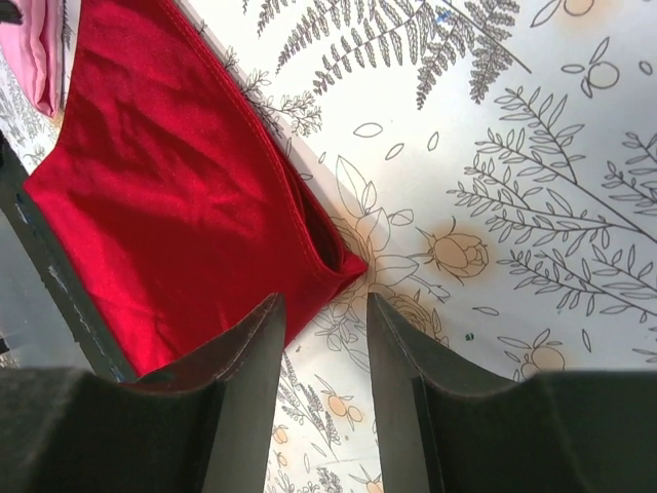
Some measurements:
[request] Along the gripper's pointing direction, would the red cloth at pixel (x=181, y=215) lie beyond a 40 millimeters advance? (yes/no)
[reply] yes
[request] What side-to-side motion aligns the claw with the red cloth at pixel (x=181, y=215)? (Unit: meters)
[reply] left by 0.084 meters
